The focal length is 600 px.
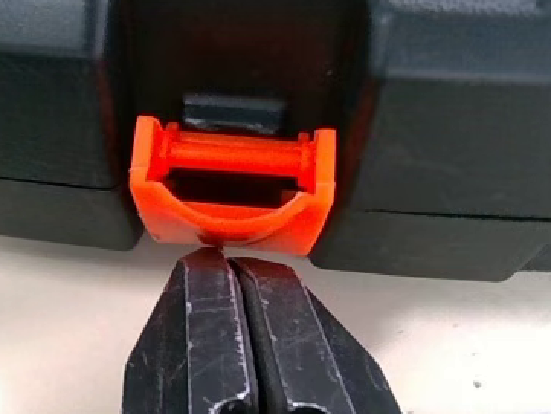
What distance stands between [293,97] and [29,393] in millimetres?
79

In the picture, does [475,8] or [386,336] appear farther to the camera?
[386,336]

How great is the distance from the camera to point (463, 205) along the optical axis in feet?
0.313

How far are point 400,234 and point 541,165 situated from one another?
0.076 feet

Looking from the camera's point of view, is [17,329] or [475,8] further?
[17,329]

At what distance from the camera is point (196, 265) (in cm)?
8.8

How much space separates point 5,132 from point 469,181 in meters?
0.068

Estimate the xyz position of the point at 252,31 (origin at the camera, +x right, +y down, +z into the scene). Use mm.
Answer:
(-3, -23, 84)

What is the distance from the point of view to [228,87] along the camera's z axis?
0.089 m

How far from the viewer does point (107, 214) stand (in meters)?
0.103

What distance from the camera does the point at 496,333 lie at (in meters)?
0.126

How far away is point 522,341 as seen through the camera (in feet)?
0.411

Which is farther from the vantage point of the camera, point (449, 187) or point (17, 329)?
point (17, 329)

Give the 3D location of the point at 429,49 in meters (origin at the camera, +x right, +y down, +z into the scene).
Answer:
(0.018, -0.019, 0.079)

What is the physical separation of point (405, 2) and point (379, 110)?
1.3 centimetres

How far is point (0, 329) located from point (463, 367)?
95mm

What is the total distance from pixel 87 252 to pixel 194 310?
0.070 metres

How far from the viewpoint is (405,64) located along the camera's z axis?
0.079m

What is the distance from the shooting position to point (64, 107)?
0.272 feet

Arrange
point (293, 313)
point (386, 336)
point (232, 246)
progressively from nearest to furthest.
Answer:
1. point (293, 313)
2. point (232, 246)
3. point (386, 336)

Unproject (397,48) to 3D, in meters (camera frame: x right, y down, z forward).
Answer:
(0.015, -0.019, 0.079)

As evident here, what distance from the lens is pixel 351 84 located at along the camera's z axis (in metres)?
0.084

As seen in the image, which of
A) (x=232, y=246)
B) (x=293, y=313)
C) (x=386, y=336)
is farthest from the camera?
(x=386, y=336)
